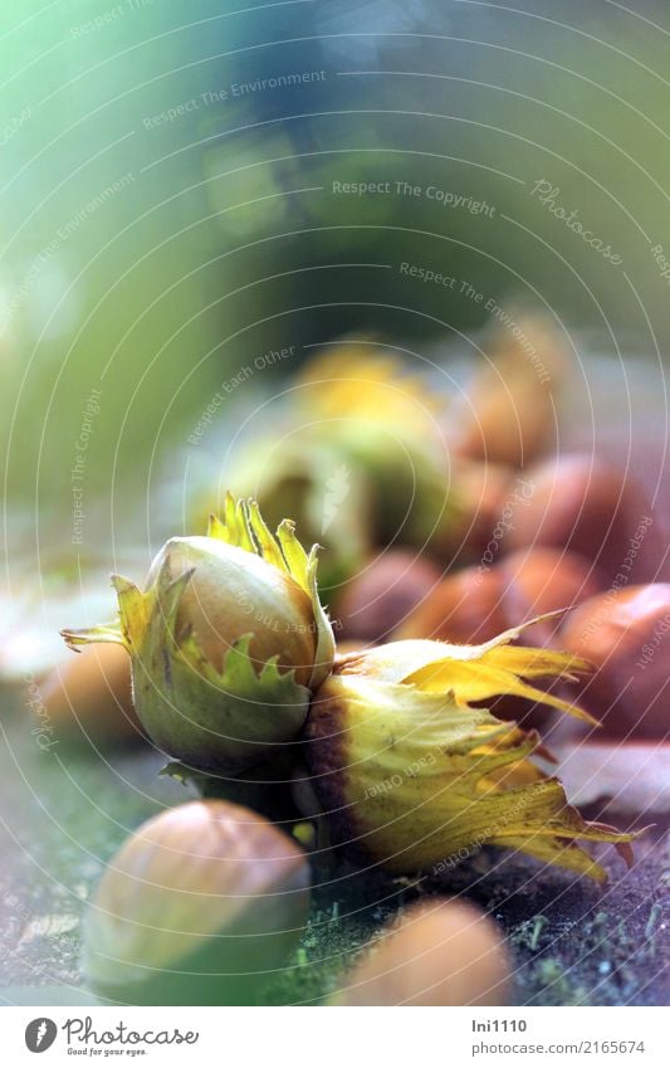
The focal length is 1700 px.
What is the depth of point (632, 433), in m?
0.15
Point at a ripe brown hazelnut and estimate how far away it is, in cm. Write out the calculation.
Pixel: (196, 908)
Edges: (88, 979), (294, 843)
Size in pixels = √((294 - 88)² + (979 - 843)²) = 247 px
Real size ≈ 2.0 cm
Distance = focal length · real size / size in pixels = 1700 · 2.0 / 247 = 13.8 cm
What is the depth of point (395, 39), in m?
0.15
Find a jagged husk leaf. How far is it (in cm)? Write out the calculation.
Pixel: (441, 759)
Edges: (313, 701), (627, 844)
Size in pixels = √((627 - 313)² + (844 - 701)²) = 345 px
Real size ≈ 2.7 cm
Distance = focal length · real size / size in pixels = 1700 · 2.7 / 345 = 13.3 cm
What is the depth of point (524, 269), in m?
0.15
